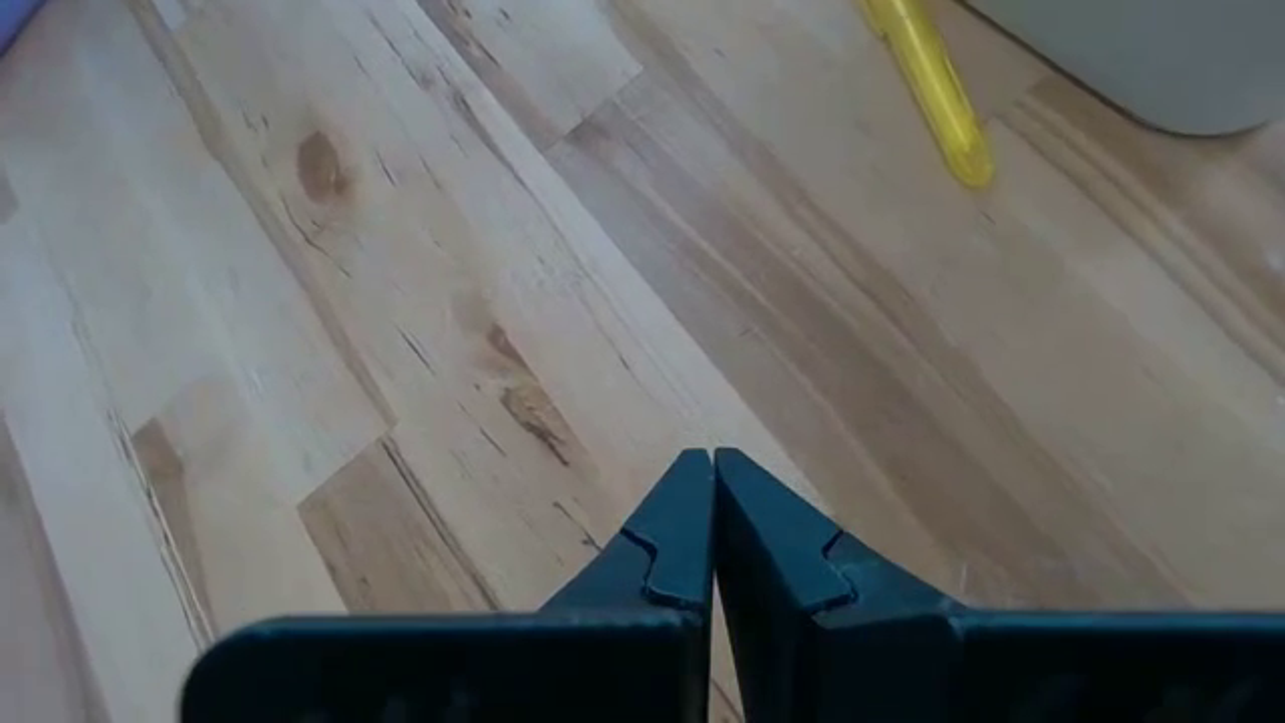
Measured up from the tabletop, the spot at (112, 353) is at 0.0 centimeters.
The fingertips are 7.1 centimeters off the tabletop.
